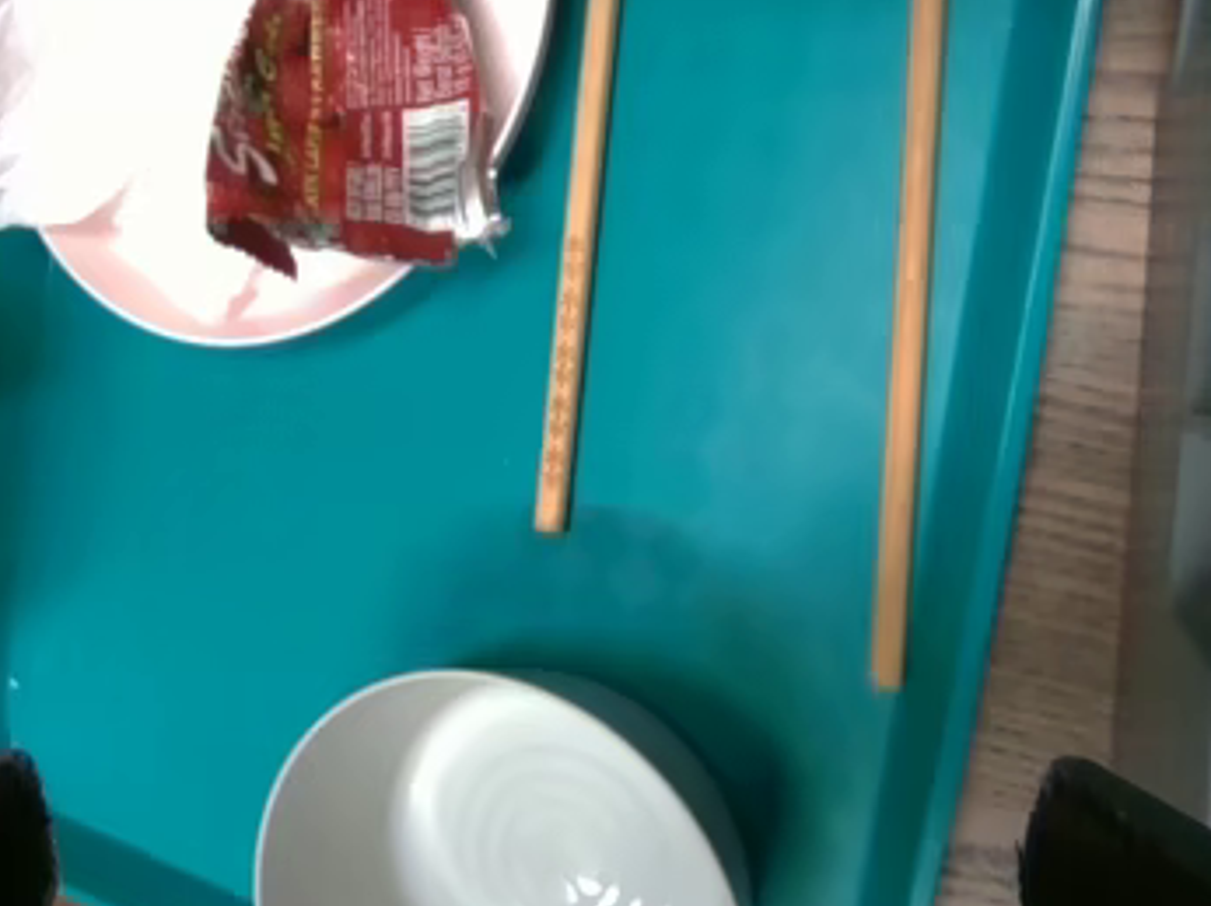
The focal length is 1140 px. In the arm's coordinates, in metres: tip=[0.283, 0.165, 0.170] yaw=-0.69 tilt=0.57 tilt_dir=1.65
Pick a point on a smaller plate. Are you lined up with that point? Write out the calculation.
Smaller plate: pixel (236, 306)
Going straight down, the gripper lands at: (850, 535)
Gap right in the image ≈ -0.165 m
Gap up in the image ≈ 0.053 m
Image right, in the arm's axes = (cos(yaw), sin(yaw)) = (cos(-0.69), sin(-0.69)) = (0.771, -0.637)
Image up, in the arm's axes = (-sin(yaw), cos(yaw)) = (0.637, 0.771)
Move = gap right * image right + gap up * image up = -0.165 * (0.771, -0.637) + 0.053 * (0.637, 0.771) = (-0.093, 0.146) m
Goal = tip + move = (0.283, 0.165) + (-0.093, 0.146) = (0.190, 0.311) m
Distance to move = sqrt((-0.093)^2 + 0.146^2) = 0.173 m
Lined up (within 0.02 m)? 0.173 >= 0.02, so no
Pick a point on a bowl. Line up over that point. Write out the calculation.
Bowl: pixel (498, 858)
Going straight down, the gripper lands at: (850, 535)
Gap right in the image ≈ -0.086 m
Gap up in the image ≈ -0.089 m
Image right, in the arm's axes = (cos(yaw), sin(yaw)) = (cos(-0.69), sin(-0.69)) = (0.771, -0.637)
Image up, in the arm's axes = (-sin(yaw), cos(yaw)) = (0.637, 0.771)
Move = gap right * image right + gap up * image up = -0.086 * (0.771, -0.637) + (-0.089) * (0.637, 0.771) = (-0.123, -0.014) m
Goal = tip + move = (0.283, 0.165) + (-0.123, -0.014) = (0.160, 0.151) m
Distance to move = sqrt((-0.123)^2 + (-0.014)^2) = 0.124 m
Lined up before moving (within 0.02 m)? 0.124 >= 0.02, so no
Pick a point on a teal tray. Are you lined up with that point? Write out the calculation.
Teal tray: pixel (250, 543)
Going straight down, the gripper lands at: (850, 535)
Gap right in the image ≈ -0.168 m
Gap up in the image ≈ -0.014 m
Image right, in the arm's axes = (cos(yaw), sin(yaw)) = (cos(-0.69), sin(-0.69)) = (0.771, -0.637)
Image up, in the arm's axes = (-sin(yaw), cos(yaw)) = (0.637, 0.771)
Move = gap right * image right + gap up * image up = -0.168 * (0.771, -0.637) + (-0.014) * (0.637, 0.771) = (-0.138, 0.096) m
Goal = tip + move = (0.283, 0.165) + (-0.138, 0.096) = (0.145, 0.261) m
Distance to move = sqrt((-0.138)^2 + 0.096^2) = 0.168 m
Lined up (within 0.02 m)? 0.168 >= 0.02, so no
